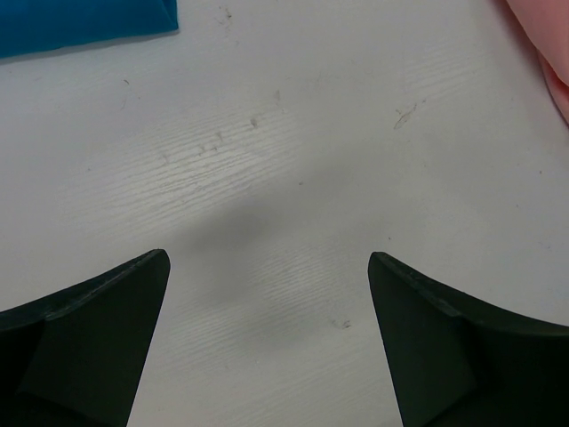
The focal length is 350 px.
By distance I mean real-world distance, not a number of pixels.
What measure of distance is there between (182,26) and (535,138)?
1.068ft

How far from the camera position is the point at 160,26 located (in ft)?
0.84

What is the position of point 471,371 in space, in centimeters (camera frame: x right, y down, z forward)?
(3.9, 3.1, 7.0)

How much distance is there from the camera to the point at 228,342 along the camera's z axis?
28.9cm

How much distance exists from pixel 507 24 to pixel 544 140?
11.0cm

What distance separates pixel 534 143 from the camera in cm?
31.8

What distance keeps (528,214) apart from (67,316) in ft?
1.22

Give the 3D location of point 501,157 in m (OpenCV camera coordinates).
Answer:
(0.202, -0.056, 0.314)

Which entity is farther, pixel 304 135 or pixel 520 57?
pixel 520 57

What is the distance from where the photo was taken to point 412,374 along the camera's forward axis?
10.2 cm

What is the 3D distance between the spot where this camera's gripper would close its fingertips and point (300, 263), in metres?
0.15

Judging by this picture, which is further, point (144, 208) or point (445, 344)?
point (144, 208)

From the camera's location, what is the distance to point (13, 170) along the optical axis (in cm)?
25.8

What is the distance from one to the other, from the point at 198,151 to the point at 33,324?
218mm

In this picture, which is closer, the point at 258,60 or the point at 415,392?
the point at 415,392

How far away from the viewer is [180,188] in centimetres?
27.6

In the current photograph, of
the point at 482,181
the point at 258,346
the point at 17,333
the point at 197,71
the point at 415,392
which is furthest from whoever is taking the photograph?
the point at 482,181

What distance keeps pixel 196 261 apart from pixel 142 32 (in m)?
0.18

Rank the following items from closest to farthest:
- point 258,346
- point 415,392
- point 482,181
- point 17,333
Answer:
1. point 17,333
2. point 415,392
3. point 258,346
4. point 482,181

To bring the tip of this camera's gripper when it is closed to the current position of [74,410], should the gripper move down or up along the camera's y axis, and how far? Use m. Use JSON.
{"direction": "down", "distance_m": 0.030}

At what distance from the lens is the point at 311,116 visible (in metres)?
0.29

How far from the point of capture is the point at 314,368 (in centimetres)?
30.2

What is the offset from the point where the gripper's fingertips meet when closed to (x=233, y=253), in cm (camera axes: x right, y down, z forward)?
(-3.3, 1.2, 13.5)

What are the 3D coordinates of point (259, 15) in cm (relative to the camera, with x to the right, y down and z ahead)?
(-1.7, -16.3, 27.5)

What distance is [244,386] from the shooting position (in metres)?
0.29

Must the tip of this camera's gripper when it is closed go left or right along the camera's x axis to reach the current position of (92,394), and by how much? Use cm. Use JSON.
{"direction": "left", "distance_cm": 4.5}

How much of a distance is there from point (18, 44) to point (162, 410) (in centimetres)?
29.8
